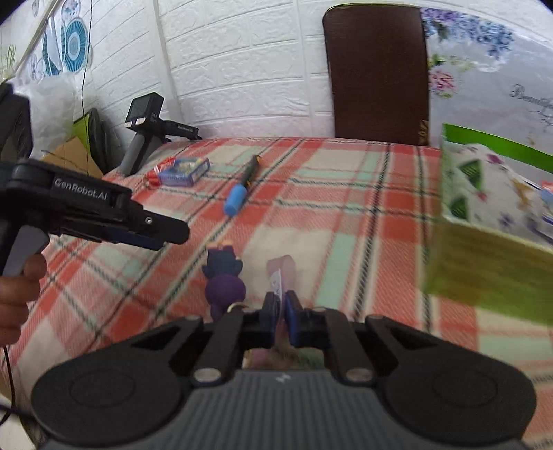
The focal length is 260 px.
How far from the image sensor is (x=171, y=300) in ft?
0.633

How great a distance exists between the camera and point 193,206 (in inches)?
11.81

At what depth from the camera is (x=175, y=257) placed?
9.25 inches

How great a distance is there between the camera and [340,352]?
0.067 m

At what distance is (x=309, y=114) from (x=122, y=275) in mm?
410

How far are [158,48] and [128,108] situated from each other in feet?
0.762

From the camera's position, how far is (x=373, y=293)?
0.170 meters

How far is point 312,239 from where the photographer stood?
0.222 meters

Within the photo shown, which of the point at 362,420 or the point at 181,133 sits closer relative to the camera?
the point at 362,420

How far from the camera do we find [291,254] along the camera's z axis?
0.695 feet

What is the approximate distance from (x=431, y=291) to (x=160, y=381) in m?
0.173

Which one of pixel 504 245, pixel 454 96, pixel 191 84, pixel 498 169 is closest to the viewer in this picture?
pixel 504 245

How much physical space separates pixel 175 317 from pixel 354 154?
0.320 metres

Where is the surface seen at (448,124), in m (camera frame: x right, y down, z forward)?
(0.196, -0.137, 0.236)

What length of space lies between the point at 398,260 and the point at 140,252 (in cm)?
25.3

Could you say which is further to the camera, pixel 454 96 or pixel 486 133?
pixel 454 96

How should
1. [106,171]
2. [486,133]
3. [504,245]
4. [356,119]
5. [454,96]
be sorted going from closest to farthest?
[504,245] → [486,133] → [454,96] → [356,119] → [106,171]

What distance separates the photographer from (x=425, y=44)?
0.261 metres

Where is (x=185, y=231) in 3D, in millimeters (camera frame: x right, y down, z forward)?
(-69, -7, 172)

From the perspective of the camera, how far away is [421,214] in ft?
0.746

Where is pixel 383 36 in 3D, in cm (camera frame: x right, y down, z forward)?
(15.7, -32.0, 28.4)

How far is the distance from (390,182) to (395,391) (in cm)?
27.1

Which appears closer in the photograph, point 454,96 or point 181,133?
point 454,96
